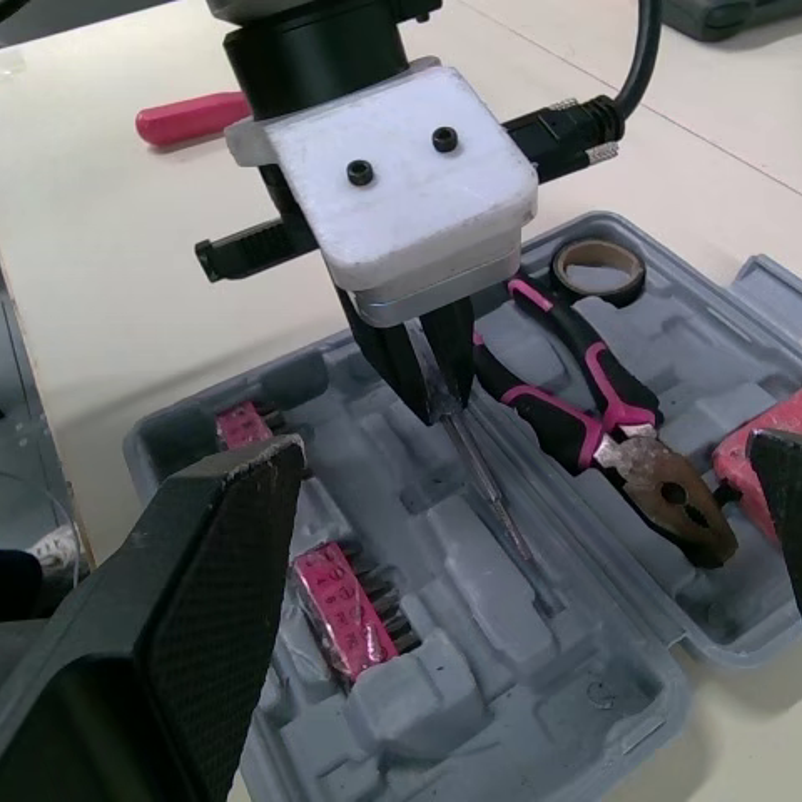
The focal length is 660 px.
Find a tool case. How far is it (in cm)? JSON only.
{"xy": [540, 685], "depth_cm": 19.9}
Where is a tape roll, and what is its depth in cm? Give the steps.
Location: (585, 254)
Edges: (551, 267), (644, 277)
Span in the image = sqrt((644 - 551)^2 + (277 - 267)^2) = 94 px
Actual span ≈ 4.3 cm
Depth = focal length * actual span / span in the image = 660 * 4.3 / 94 = 30.2 cm
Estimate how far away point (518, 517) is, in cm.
23.2
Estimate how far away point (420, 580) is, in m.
0.225
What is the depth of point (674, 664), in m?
0.196
